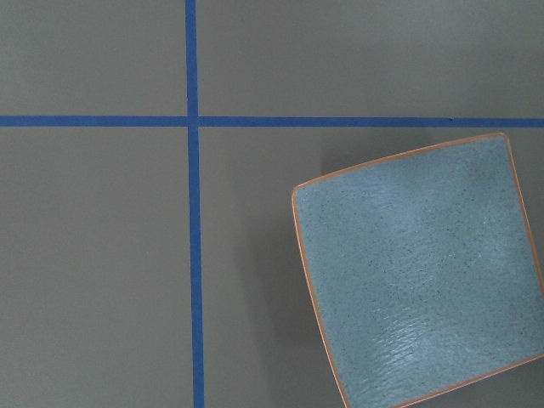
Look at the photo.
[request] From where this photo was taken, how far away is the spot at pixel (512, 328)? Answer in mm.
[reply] 358
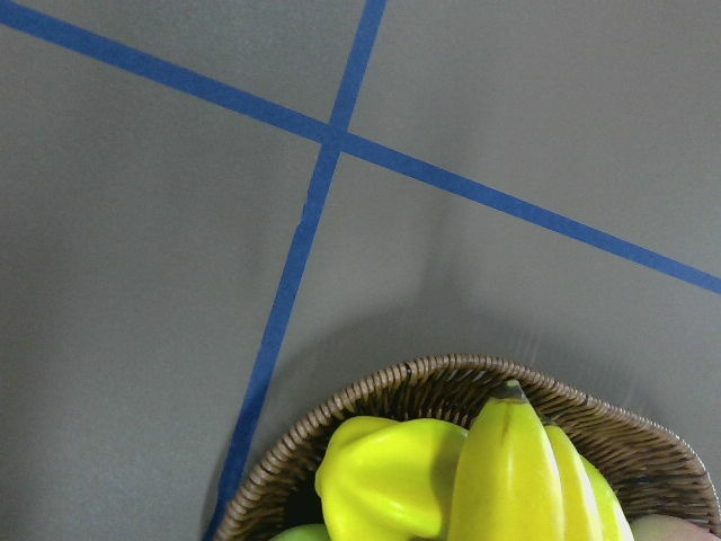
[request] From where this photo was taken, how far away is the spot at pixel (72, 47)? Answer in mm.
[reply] 217
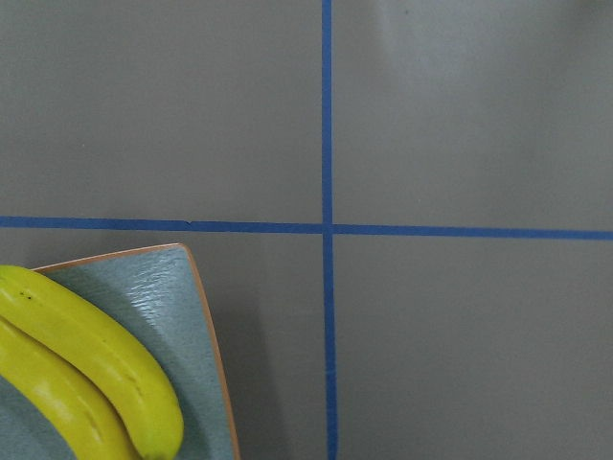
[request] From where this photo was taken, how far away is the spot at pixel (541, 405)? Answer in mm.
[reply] 443
